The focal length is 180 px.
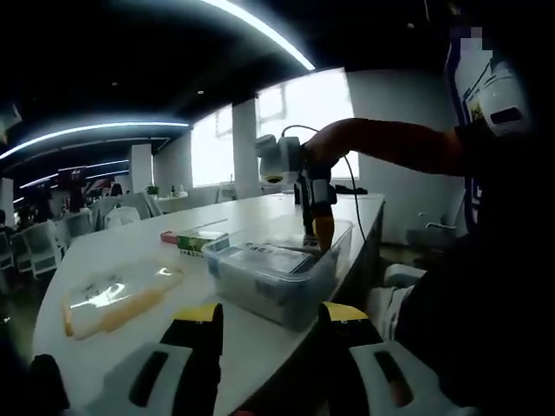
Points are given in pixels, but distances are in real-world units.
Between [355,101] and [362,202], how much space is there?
6.040 feet

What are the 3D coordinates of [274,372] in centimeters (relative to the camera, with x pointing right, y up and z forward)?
(-0.1, -13.2, 11.8)

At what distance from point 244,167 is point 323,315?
340.4 cm

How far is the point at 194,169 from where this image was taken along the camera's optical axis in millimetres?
4264

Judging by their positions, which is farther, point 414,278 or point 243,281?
point 414,278

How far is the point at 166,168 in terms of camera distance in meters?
5.02

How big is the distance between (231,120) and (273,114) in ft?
3.41

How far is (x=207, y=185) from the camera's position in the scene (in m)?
4.05

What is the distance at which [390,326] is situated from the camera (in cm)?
21.3

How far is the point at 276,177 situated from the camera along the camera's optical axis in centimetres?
27.9

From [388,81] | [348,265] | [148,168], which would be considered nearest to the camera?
[348,265]

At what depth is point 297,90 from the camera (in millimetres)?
2423

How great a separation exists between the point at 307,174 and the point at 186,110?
4.55 metres

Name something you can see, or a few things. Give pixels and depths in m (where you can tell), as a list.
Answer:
- green box (195, 243): 0.362 m
- white table (130, 251): 0.402 m
- clear plastic storage bin (286, 290)

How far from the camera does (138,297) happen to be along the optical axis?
0.19 meters

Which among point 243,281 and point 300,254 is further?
point 300,254

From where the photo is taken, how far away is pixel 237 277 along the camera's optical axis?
0.666 feet

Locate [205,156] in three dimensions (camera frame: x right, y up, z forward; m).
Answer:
(-1.666, 1.497, 3.950)
